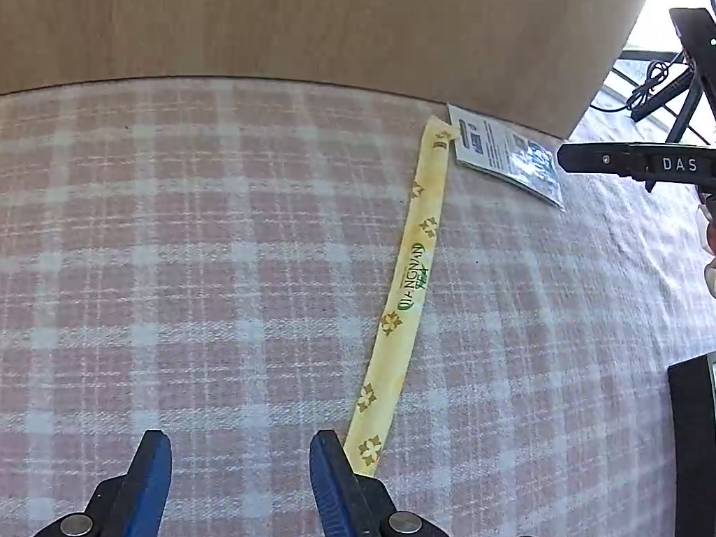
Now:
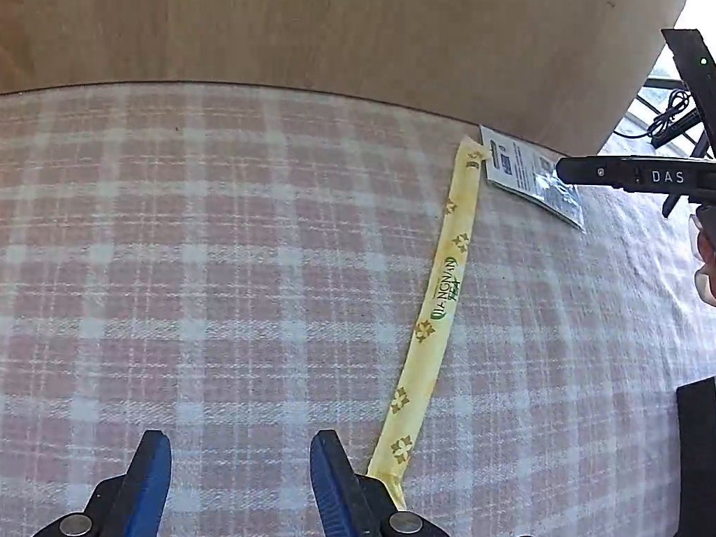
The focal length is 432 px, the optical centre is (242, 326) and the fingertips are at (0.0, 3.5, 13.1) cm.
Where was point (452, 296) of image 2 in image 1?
[420, 285]
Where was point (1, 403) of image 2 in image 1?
out of view
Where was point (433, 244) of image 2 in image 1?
[398, 230]
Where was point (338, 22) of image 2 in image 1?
[291, 7]
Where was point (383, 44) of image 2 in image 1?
[337, 25]
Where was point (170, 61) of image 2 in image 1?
[117, 59]
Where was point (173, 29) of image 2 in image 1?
[119, 27]
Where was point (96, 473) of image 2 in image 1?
[54, 486]
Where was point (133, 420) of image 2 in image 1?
[88, 430]
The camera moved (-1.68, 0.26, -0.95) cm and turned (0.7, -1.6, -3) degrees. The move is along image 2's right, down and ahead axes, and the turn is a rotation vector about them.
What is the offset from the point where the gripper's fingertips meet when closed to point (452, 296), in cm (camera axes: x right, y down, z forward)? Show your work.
Match in image 1: (420, 285)
Lens distortion: too large to triangulate
Estimated depth: about 24.0 cm
Right of the camera: about 12.8 cm
Down from the camera: about -1.8 cm
From the fingertips = (right, down, depth) - fingertips = (12.8, -1.8, 24.0) - (0.0, 3.5, 13.1) = (12.8, -5.3, 10.9) cm
If I closed now, would that point be between the fingertips? no
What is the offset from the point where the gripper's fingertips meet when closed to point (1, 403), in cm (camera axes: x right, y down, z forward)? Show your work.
Match in image 1: out of view, so can't triangulate
Estimated depth: about 19.9 cm
Right of the camera: about -12.7 cm
Down from the camera: about 4.1 cm
From the fingertips = (right, down, depth) - fingertips = (-12.7, 4.1, 19.9) - (0.0, 3.5, 13.1) = (-12.7, 0.6, 6.8) cm
If I closed now, would that point be between the fingertips? no
